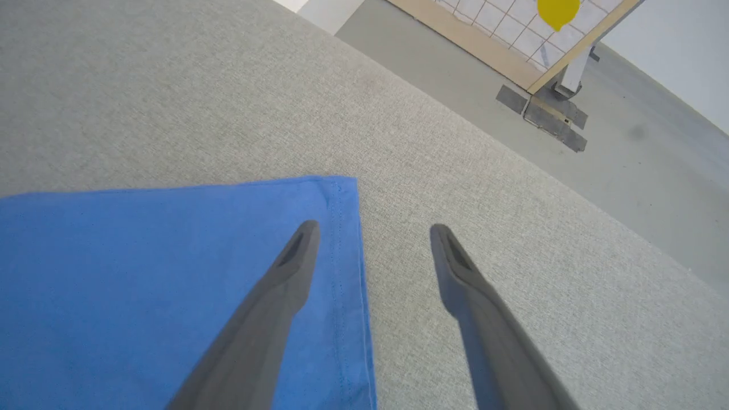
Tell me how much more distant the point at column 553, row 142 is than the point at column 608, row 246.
Estimated 17.3 inches.
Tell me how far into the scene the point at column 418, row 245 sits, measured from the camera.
It's 7.8 inches away.
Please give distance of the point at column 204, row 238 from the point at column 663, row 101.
My estimate is 41.8 inches.
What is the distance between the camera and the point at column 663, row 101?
Estimated at 27.2 inches.
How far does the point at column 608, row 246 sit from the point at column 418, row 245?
About 6.8 inches.
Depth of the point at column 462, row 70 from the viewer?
About 27.2 inches.
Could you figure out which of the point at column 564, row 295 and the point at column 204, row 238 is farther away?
It's the point at column 564, row 295.
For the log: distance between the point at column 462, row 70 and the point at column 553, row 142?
Looks like 11.1 inches.
